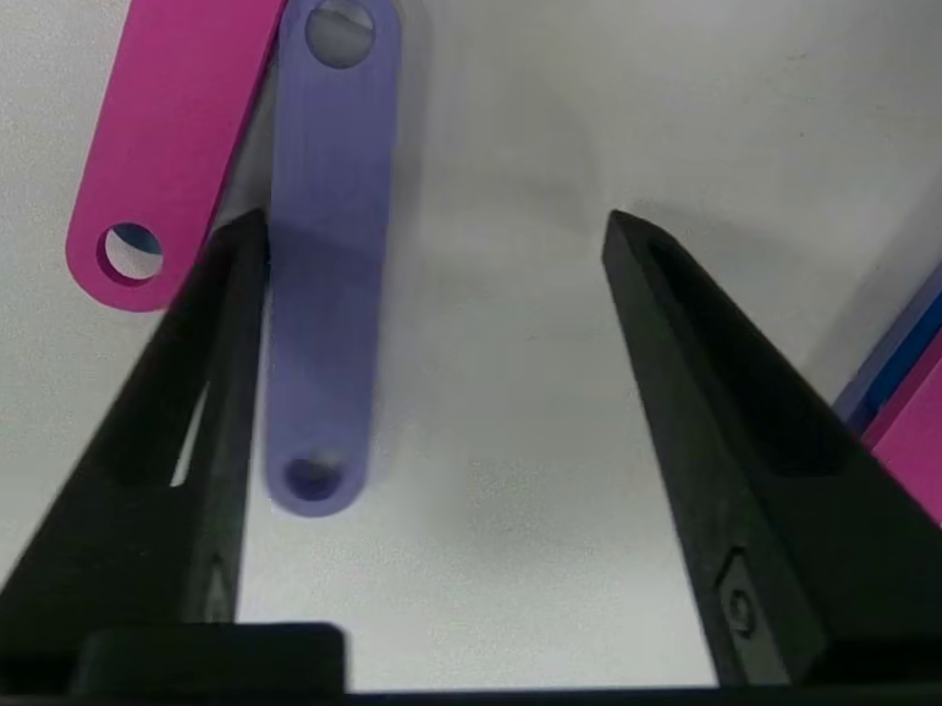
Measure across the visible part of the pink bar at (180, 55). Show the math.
Actual size ≈ 2.0 cm
Opposite edges: (122, 36), (258, 81)
Size in pixels = √((258 - 122)² + (81 - 36)²) = 143 px
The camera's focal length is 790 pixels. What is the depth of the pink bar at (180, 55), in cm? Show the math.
Depth = focal length × actual size / size in pixels = 790 × 2.0 / 143 = 11.0 cm
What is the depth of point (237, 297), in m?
0.10
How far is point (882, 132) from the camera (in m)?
0.13
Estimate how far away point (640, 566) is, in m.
0.15
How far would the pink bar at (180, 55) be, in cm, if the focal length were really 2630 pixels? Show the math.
Depth = focal length × actual size / size in pixels = 2630 × 2.0 / 143 = 36.8 cm
